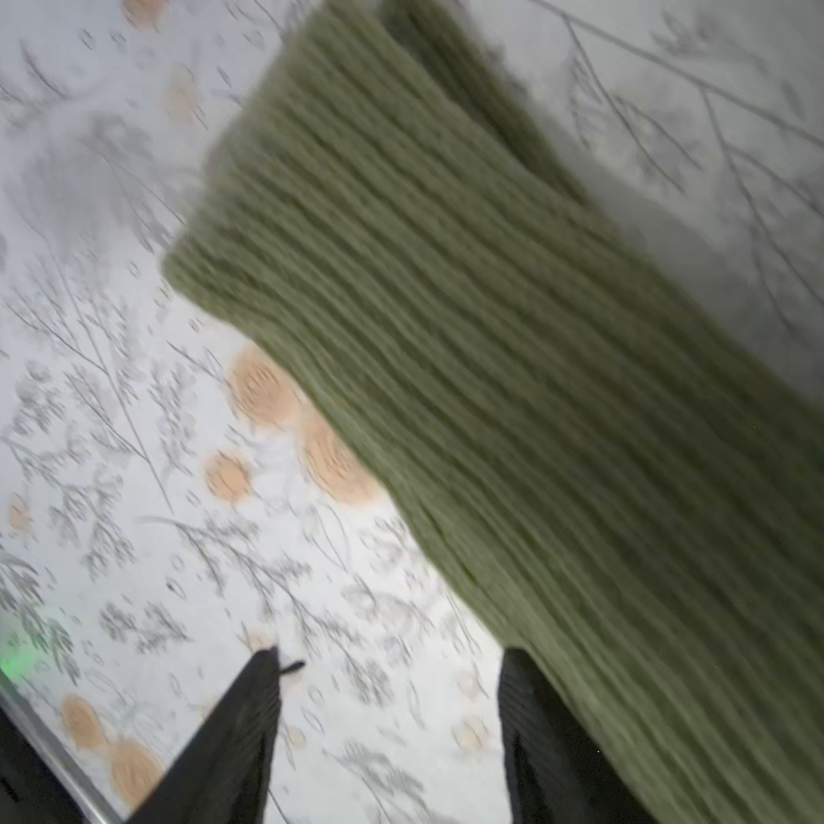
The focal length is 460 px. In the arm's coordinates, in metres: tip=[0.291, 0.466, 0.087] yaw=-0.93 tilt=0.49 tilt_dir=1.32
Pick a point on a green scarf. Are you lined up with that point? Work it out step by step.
Green scarf: pixel (433, 210)
Going straight down, the gripper lands at: (447, 565)
Error right in the image: about -0.003 m
Error up in the image: about 0.101 m
Image right, in the arm's axes = (cos(yaw), sin(yaw)) = (cos(-0.93), sin(-0.93)) = (0.598, -0.802)
Image up, in the arm's axes = (-sin(yaw), cos(yaw)) = (0.802, 0.598)
Move = error right * image right + error up * image up = -0.003 * (0.598, -0.802) + 0.101 * (0.802, 0.598) = (0.079, 0.063) m
Goal = tip + move = (0.291, 0.466) + (0.079, 0.063) = (0.370, 0.529) m
Distance to move = sqrt(0.079^2 + 0.063^2) = 0.101 m
Lined up (within 0.02 m)? 0.101 >= 0.02, so no
